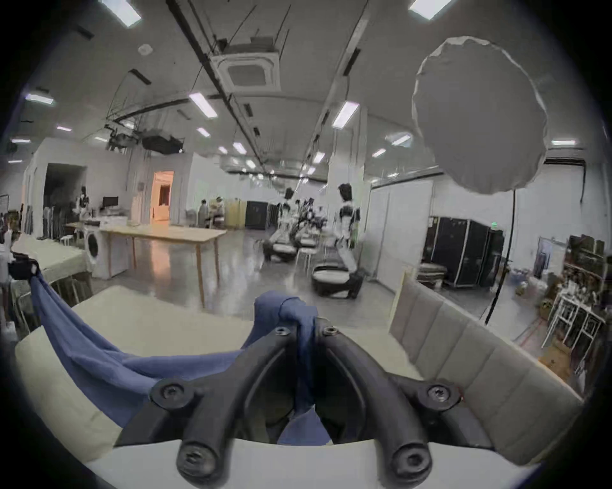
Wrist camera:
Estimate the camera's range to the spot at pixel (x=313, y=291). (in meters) 2.543 meters
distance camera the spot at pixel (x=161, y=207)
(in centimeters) 584.9 centimeters
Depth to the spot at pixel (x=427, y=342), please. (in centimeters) 60.5 centimeters
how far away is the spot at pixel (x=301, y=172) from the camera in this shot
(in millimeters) 8090 millimeters
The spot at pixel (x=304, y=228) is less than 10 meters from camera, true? yes
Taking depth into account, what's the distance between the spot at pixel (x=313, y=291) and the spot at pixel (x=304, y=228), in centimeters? 272.3 centimeters
